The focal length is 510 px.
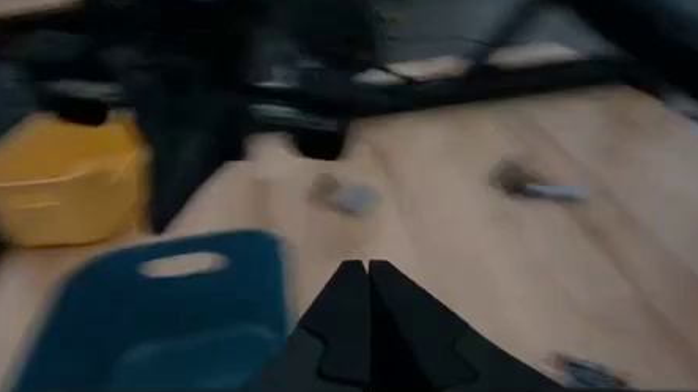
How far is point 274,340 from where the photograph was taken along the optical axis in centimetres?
34.6

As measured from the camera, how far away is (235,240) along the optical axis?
0.34 meters

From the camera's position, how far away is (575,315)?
13.79 inches

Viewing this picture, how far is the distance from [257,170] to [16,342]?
0.28 metres

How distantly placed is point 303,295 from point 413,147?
0.824 feet

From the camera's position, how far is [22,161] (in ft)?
1.65

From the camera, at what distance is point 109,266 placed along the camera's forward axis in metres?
0.32

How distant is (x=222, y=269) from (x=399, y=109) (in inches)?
15.00

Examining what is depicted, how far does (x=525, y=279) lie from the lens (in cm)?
38.3

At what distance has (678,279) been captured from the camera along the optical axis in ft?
1.22

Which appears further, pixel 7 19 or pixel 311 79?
pixel 7 19

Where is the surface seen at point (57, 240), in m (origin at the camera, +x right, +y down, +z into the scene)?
(-0.278, 0.042, 0.467)

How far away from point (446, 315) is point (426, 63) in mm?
731

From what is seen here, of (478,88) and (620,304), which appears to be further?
(478,88)

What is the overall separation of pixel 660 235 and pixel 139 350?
0.40 meters

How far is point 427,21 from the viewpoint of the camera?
3686 millimetres

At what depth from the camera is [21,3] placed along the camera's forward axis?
2.52m

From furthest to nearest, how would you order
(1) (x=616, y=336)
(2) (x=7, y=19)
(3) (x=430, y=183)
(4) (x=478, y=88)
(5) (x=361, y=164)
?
(2) (x=7, y=19) > (4) (x=478, y=88) > (5) (x=361, y=164) > (3) (x=430, y=183) > (1) (x=616, y=336)

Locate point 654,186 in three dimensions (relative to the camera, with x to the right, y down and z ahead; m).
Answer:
(0.270, -0.008, 0.469)

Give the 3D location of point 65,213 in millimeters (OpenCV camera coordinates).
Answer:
(-257, 16, 445)

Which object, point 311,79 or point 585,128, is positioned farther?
point 585,128

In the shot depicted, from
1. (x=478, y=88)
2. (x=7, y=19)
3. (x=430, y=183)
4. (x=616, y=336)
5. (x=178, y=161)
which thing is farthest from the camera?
(x=7, y=19)

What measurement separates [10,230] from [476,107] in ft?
1.74
